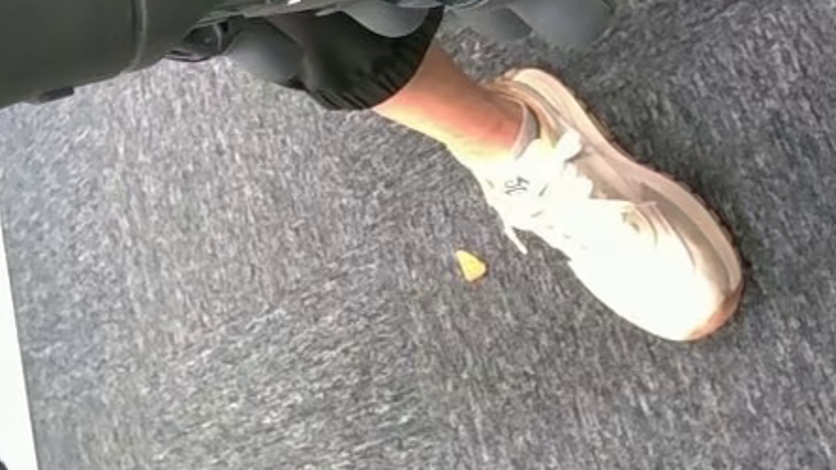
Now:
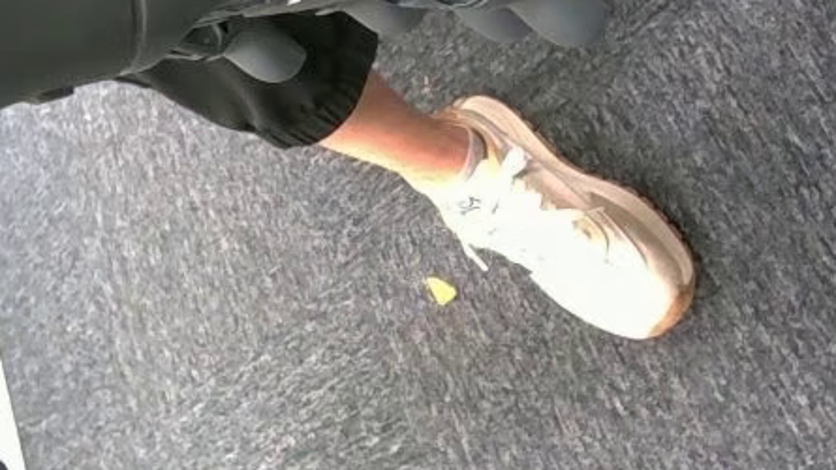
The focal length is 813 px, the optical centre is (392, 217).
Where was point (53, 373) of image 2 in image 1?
[62, 301]
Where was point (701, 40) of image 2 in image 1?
[779, 36]
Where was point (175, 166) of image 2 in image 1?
[204, 106]
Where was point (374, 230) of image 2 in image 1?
[406, 195]
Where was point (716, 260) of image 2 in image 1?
[766, 268]
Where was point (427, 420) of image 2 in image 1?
[441, 394]
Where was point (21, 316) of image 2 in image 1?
[33, 240]
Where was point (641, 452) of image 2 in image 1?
[662, 454]
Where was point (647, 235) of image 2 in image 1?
[697, 236]
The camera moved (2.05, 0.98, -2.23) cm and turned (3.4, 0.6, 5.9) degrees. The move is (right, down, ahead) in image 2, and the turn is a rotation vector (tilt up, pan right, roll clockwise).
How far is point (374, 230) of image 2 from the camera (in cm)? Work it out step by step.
In image 1: (406, 195)
Lens distortion: small
With the camera's turn undone = (406, 195) rotated by (-3.4, -0.6, -5.9) degrees = (398, 242)
Disparity in x = 398 - 374 = 24 px
Pixels from centre = 398 - 392 = 6 px
Depth = (focal length * move right - pixels from centre * move ahead) / disparity = (813 * 2.05 - 6 * (-2.23)) / 24 = (1666.65 - (-13.38)) / 24 = 1680.03 / 24 = 70.0 cm
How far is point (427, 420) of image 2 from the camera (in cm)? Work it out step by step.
In image 1: (441, 394)
Lens distortion: small
With the camera's turn undone = (441, 394) rotated by (-3.4, -0.6, -5.9) degrees = (454, 439)
Disparity in x = 454 - 427 = 27 px
Pixels from centre = 454 - 392 = 62 px
Depth = (focal length * move right - pixels from centre * move ahead) / disparity = (813 * 2.05 - 62 * (-2.23)) / 27 = (1666.65 - (-138.26)) / 27 = 1804.91 / 27 = 66.8 cm
